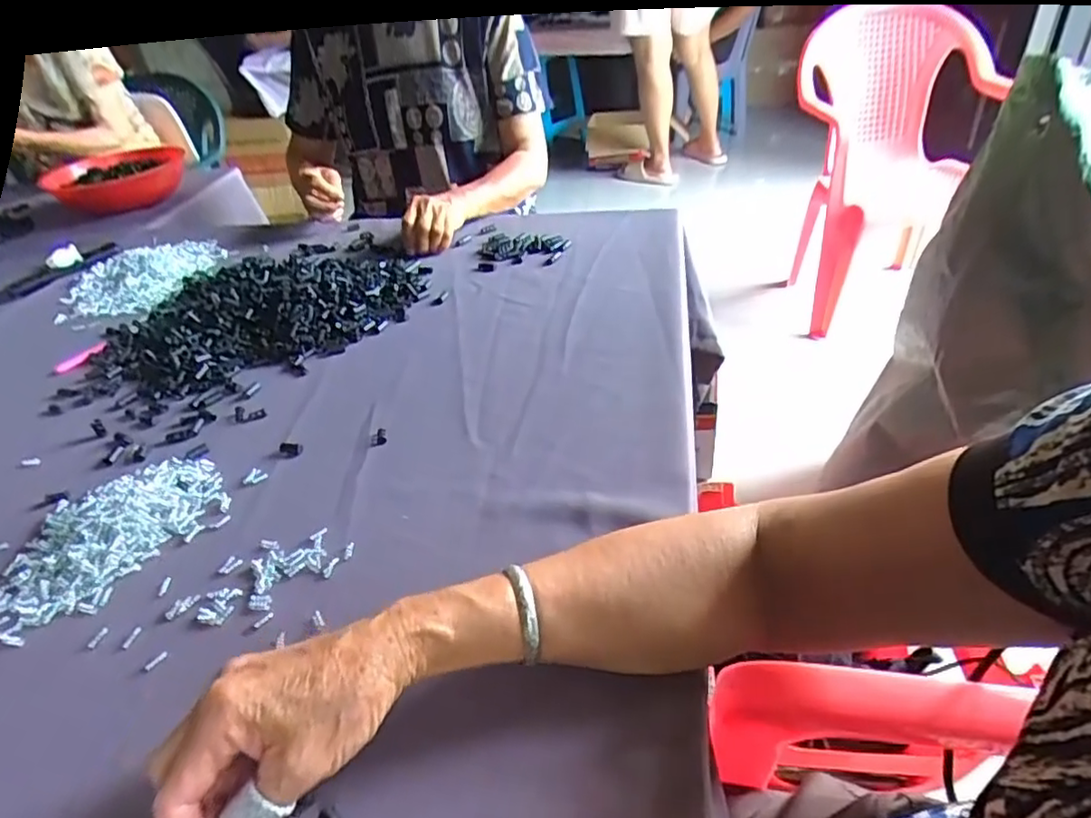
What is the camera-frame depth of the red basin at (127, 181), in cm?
117.6
